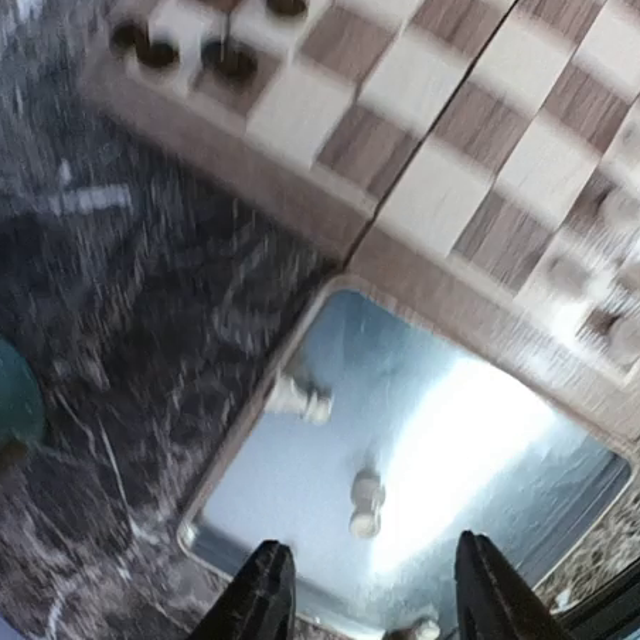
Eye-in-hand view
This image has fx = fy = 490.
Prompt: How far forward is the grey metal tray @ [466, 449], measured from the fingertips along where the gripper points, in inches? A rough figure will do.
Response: 4 in.

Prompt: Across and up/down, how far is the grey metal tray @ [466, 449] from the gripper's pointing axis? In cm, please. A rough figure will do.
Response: 4 cm to the right, 6 cm down.

